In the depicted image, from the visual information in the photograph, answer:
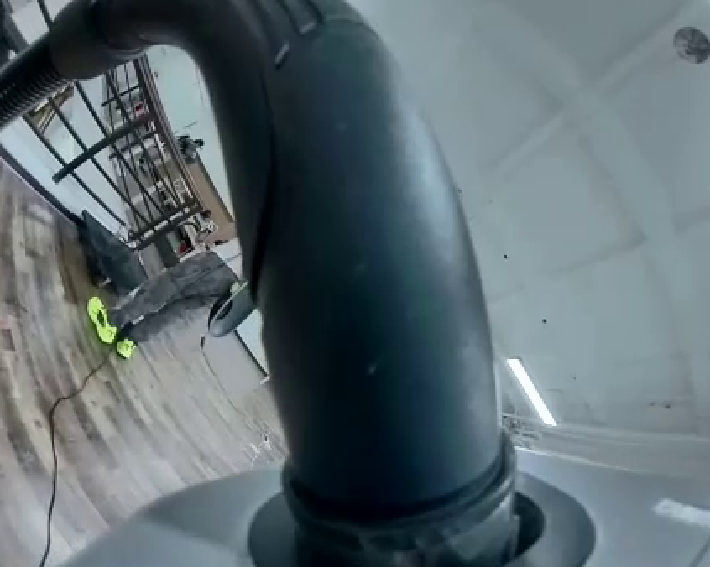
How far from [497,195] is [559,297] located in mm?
1469

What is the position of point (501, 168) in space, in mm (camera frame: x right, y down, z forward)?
(1573, -1355, 2471)

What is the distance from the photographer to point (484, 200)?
9.322 feet

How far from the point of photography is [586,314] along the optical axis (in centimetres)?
218.9

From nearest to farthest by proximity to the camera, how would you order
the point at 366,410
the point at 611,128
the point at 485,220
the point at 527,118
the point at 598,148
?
the point at 366,410 → the point at 611,128 → the point at 598,148 → the point at 527,118 → the point at 485,220

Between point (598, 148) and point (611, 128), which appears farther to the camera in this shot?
point (598, 148)

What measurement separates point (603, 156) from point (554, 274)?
141.2 centimetres

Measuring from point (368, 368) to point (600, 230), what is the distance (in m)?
2.992

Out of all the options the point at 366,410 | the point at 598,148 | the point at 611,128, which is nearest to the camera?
the point at 366,410

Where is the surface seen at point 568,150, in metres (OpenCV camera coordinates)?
(1.921, -1.363, 1.776)

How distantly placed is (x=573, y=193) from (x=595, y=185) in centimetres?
24.1

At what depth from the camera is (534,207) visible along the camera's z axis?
2.324 meters

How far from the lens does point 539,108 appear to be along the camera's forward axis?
1816mm

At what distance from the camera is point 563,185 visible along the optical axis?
1.966m

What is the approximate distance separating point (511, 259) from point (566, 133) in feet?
5.331

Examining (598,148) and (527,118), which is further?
(527,118)

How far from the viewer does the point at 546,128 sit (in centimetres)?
186.2

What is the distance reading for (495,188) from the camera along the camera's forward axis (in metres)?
2.636

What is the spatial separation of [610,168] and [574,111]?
61.2 cm

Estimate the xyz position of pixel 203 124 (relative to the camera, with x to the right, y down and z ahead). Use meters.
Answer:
(-3.549, -3.657, 5.238)

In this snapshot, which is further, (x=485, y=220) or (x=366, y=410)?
(x=485, y=220)

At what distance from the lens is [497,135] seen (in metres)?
2.320

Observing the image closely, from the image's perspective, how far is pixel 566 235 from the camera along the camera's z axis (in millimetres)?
2133
